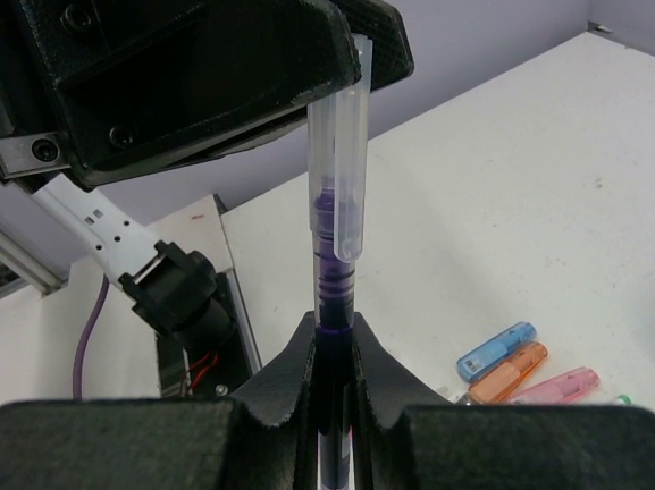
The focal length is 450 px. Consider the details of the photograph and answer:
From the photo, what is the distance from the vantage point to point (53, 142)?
0.379 feet

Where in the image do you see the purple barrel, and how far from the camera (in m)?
(334,307), 0.104 m

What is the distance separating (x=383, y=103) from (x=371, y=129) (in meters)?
0.048

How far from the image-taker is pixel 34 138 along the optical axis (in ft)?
0.378

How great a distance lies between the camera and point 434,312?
0.486 m

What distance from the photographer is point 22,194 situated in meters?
0.665

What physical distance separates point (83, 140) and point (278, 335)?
442 mm

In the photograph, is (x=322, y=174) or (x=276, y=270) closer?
(x=322, y=174)

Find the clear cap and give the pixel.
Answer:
(339, 149)

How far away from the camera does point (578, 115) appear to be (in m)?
0.623

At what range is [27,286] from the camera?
30.32 inches

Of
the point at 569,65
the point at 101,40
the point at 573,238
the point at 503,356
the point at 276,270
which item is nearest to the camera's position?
the point at 101,40

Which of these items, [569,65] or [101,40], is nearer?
[101,40]

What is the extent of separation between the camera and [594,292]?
44.1cm

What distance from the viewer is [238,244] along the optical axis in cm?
67.2

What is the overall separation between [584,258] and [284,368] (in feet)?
1.542

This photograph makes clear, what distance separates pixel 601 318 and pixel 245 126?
0.442 meters

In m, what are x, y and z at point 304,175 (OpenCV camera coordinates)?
(-0.037, -0.114, 0.740)

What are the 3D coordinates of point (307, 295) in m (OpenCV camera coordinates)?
(-0.025, 0.063, 0.561)
